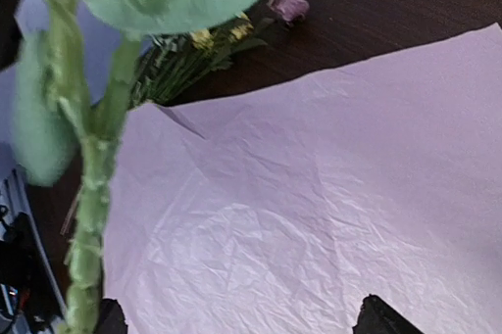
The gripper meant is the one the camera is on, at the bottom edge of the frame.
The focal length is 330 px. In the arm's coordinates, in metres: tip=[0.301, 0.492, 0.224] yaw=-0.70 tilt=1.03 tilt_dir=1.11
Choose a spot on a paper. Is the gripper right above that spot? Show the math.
Paper: pixel (382, 176)
Spot straight below the gripper: (327, 321)
Error right in the picture ≈ 0.068 m
Error up in the picture ≈ 0.123 m
Picture right, in the arm's axes = (cos(yaw), sin(yaw)) = (cos(-0.70), sin(-0.70)) = (0.765, -0.644)
Picture up, in the arm's axes = (-sin(yaw), cos(yaw)) = (0.644, 0.765)
Move = error right × picture right + error up × picture up = 0.068 × (0.765, -0.644) + 0.123 × (0.644, 0.765) = (0.131, 0.050) m
New position = tip + move = (0.301, 0.492) + (0.131, 0.050) = (0.432, 0.542) m
Length of the move = √(0.131² + 0.050²) = 0.140 m
Lined up (within 0.02 m)? 0.140 ≥ 0.02, so no
